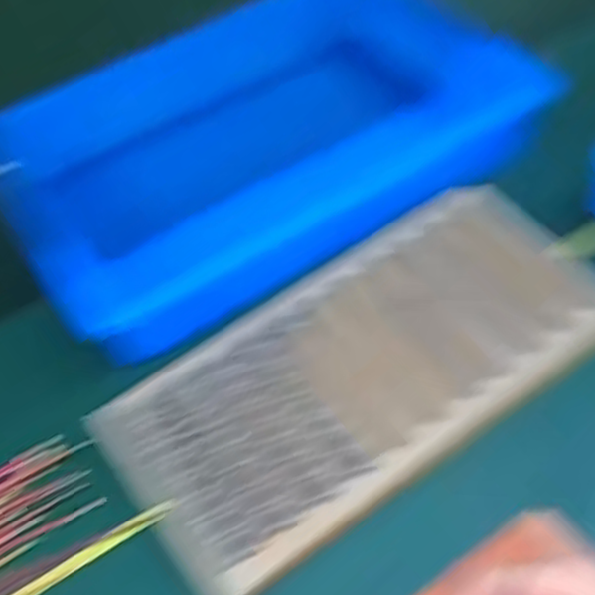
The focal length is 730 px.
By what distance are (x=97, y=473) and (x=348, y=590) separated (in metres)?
0.208

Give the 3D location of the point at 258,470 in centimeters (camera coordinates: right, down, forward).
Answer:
(-2.6, 11.5, 48.3)

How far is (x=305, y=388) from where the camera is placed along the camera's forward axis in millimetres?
519

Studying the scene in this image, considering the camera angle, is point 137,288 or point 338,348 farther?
point 137,288

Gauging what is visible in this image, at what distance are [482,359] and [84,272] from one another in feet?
1.251

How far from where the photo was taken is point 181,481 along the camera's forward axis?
0.481m

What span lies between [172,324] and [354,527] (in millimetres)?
314

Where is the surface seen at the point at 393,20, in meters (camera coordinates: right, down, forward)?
(0.092, -0.263, 0.696)

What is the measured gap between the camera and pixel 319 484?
1.552 ft

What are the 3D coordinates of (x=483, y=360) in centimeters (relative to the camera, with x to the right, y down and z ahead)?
(13.5, 4.5, 52.3)

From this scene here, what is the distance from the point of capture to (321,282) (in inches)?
22.72

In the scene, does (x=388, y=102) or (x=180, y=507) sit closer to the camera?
(x=180, y=507)

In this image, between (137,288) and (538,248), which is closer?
(538,248)

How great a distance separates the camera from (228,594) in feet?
1.430

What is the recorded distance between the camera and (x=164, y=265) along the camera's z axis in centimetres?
72.1

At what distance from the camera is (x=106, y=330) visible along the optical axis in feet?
2.240

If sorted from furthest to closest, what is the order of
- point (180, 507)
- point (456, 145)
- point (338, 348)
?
point (456, 145)
point (338, 348)
point (180, 507)

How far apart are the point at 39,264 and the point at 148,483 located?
29.6 centimetres

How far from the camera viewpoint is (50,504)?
519mm

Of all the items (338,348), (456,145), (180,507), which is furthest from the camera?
(456,145)

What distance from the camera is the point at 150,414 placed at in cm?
51.2

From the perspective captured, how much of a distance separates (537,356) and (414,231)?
14.5cm

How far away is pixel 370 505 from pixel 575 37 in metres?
0.852
